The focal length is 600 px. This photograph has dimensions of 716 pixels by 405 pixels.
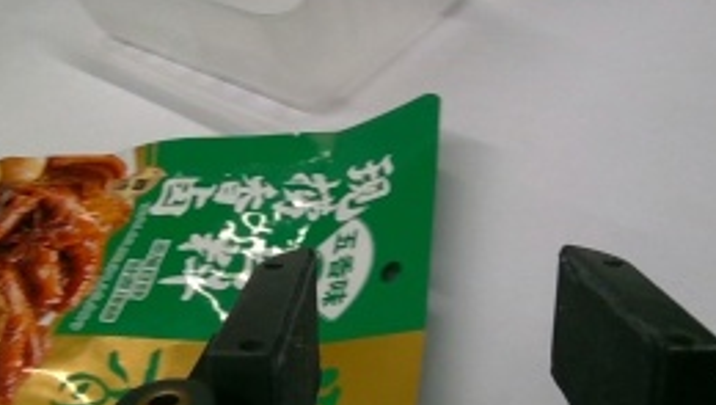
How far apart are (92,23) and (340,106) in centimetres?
23.3

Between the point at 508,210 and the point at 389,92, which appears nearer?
the point at 508,210

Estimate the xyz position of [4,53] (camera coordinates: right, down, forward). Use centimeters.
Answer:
(-23.7, -9.9, 42.2)

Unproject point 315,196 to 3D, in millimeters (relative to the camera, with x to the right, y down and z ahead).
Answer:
(-16, -2, 231)

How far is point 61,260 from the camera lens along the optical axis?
9.30 inches

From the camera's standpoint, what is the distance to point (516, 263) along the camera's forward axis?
0.670 feet

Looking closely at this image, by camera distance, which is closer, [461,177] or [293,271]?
[293,271]

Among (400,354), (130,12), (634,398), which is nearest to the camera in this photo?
(634,398)

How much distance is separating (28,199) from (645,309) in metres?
0.267

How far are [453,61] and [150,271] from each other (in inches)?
6.75

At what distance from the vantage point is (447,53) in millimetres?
302

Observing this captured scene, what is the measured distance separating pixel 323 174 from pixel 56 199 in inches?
4.71

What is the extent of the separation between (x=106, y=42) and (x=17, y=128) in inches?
3.39

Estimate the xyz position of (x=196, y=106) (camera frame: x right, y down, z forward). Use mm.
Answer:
(-84, -50, 322)

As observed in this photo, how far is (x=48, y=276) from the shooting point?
23.1 cm

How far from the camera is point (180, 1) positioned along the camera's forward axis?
293 millimetres

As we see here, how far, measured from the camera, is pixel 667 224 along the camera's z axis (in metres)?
0.202

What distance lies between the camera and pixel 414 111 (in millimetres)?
236

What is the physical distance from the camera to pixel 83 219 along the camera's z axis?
0.251 meters

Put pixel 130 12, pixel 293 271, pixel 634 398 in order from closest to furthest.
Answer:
pixel 634 398 < pixel 293 271 < pixel 130 12

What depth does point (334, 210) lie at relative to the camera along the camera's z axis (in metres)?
0.222

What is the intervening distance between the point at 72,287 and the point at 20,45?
27.5cm
